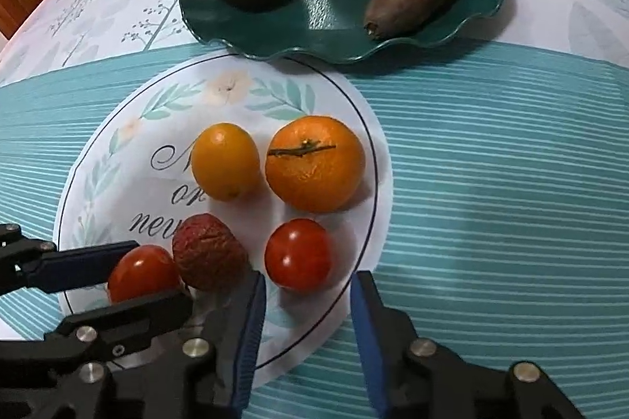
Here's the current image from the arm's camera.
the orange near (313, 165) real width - 4 centimetres
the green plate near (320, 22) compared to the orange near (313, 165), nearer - the orange
